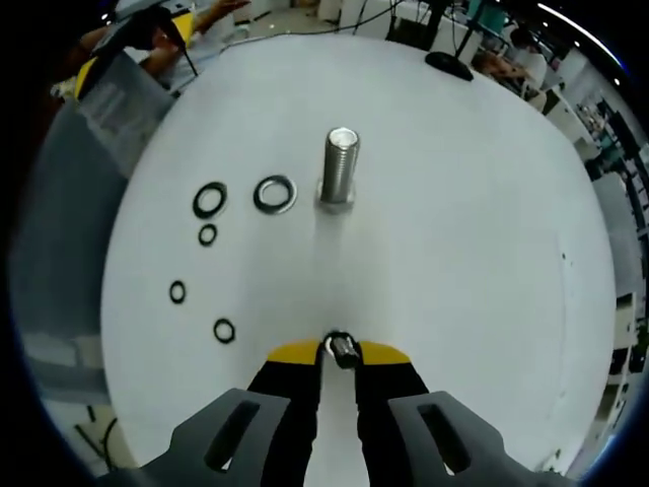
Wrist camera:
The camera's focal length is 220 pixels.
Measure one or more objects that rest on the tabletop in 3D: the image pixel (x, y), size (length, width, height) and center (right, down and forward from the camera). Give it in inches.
1. silver metal bolt: [336, 191]; [0.9, 0.9, 2.5]; [0.3, -1.6, 5.2] in

